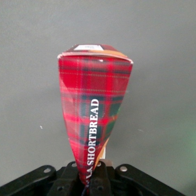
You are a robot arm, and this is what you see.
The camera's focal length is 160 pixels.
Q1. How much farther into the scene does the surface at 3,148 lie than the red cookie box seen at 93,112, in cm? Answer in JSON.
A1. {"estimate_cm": 29.2}

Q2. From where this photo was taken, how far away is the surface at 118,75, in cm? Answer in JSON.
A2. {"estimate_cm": 8.2}

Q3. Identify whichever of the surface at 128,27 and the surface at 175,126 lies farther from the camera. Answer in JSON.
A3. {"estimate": "surface at 175,126"}

